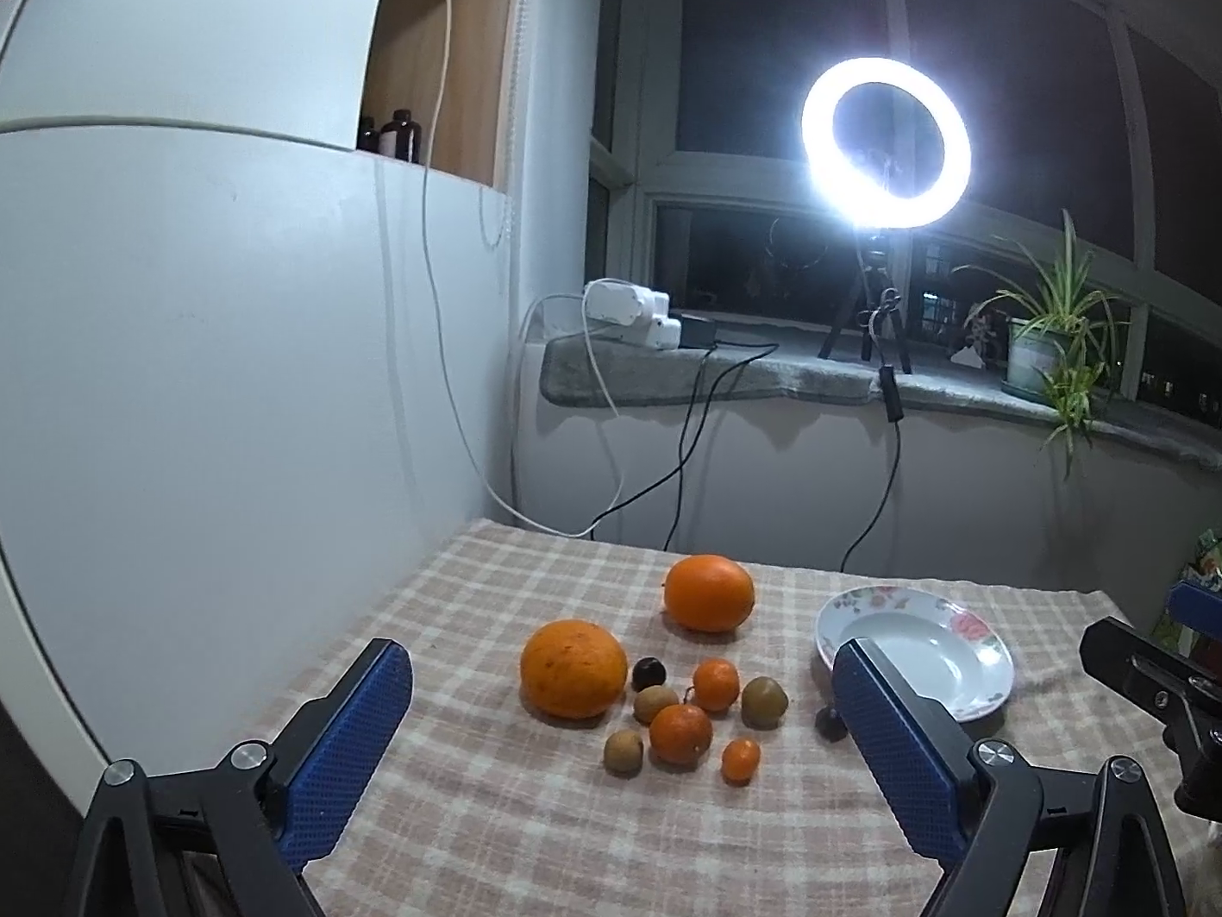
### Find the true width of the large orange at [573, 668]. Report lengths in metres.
0.070 metres

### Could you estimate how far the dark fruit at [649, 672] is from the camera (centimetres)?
36.5 centimetres

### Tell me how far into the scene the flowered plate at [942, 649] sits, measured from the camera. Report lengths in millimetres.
388 millimetres

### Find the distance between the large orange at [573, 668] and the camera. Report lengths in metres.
0.321 metres

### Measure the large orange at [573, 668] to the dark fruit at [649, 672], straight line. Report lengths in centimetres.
7.0 centimetres

